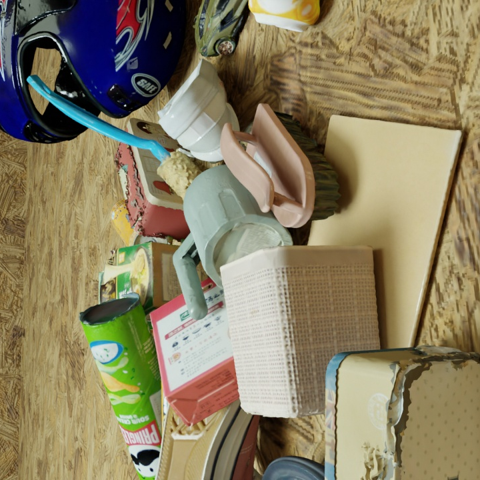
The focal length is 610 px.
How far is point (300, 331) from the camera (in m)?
0.397
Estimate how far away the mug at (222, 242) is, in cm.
56.3
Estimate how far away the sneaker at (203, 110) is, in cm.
67.7
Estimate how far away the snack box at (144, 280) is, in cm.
74.6
